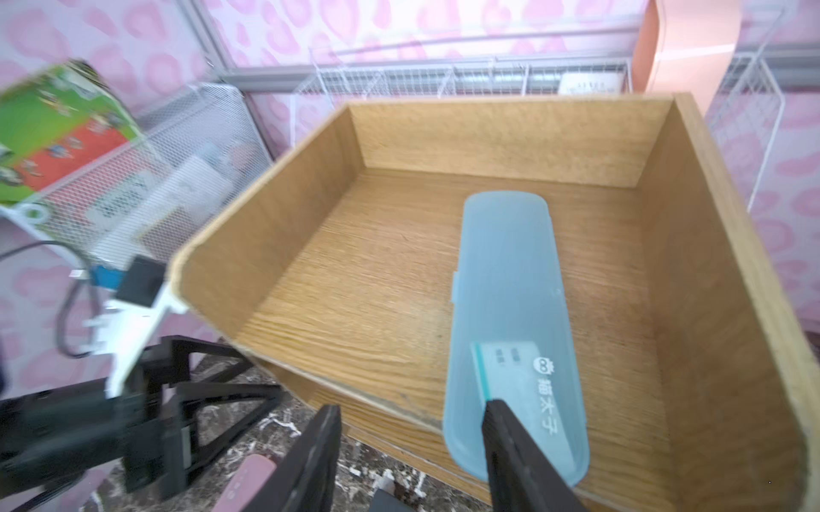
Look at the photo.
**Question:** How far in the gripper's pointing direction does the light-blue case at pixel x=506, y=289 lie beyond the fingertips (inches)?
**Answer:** 4.5 inches

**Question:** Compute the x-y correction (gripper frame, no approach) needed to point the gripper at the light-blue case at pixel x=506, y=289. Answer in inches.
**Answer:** right: 2.8 inches, down: 1.0 inches

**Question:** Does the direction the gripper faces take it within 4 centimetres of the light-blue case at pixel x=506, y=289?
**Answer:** no

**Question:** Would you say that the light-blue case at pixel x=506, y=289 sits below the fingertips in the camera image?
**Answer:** no

